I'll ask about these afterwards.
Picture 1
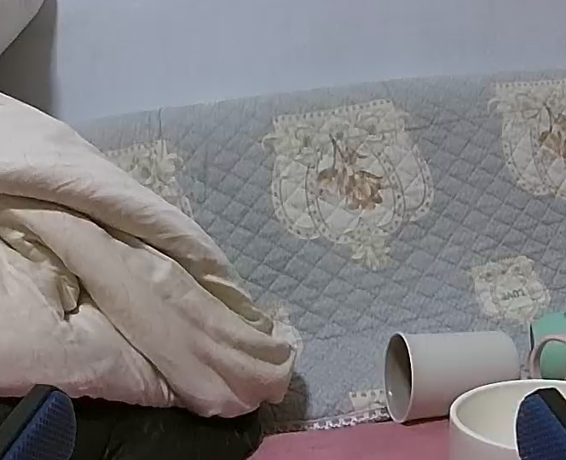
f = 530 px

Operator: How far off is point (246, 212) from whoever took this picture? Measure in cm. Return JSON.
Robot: {"answer_cm": 61.4}
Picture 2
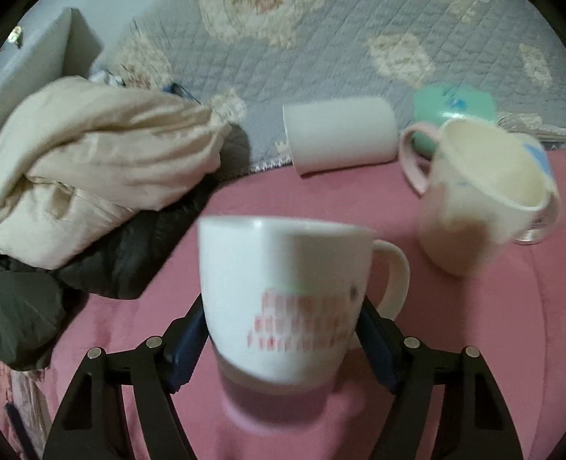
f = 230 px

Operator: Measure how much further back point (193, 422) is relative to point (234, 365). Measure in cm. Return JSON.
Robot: {"answer_cm": 5.1}
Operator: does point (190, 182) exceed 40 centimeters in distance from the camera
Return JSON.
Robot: {"answer": false}
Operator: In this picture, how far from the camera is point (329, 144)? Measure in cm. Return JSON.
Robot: {"answer_cm": 19.8}
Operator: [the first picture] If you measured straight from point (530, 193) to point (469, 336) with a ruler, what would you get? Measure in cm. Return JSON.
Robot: {"answer_cm": 24.7}
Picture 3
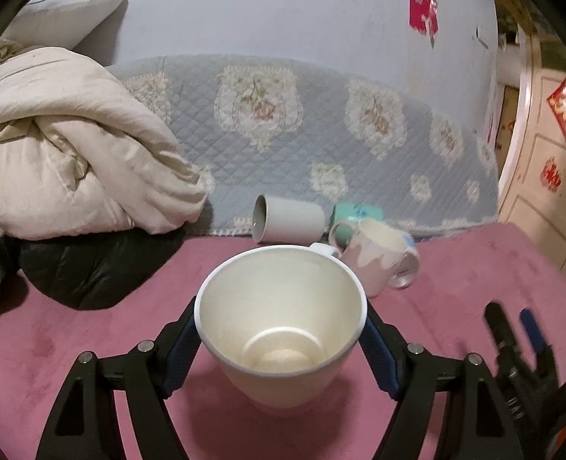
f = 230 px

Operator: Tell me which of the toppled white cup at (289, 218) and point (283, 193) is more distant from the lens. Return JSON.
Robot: {"answer": "point (283, 193)"}
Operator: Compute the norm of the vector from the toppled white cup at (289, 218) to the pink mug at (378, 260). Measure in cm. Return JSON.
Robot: {"answer_cm": 15.4}
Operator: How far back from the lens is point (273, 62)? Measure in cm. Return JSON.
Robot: {"answer_cm": 41.4}
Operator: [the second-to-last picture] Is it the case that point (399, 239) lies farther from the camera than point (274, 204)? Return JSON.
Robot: {"answer": false}
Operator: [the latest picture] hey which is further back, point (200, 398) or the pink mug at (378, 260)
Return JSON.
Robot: {"answer": "pink mug at (378, 260)"}
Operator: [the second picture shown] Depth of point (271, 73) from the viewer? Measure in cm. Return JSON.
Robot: {"answer_cm": 28.1}
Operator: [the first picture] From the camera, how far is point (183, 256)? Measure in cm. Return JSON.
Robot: {"answer_cm": 41.0}
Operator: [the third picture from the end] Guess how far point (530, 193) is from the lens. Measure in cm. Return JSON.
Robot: {"answer_cm": 59.4}
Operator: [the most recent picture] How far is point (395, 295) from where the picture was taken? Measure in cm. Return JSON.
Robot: {"answer_cm": 34.0}
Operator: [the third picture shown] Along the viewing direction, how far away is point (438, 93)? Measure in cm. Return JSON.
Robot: {"answer_cm": 54.9}
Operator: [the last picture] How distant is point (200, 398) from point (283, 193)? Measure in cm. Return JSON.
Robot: {"answer_cm": 40.5}
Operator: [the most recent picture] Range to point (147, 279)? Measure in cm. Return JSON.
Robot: {"answer_cm": 26.0}
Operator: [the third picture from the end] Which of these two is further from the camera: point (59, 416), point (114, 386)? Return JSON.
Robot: {"answer": "point (114, 386)"}
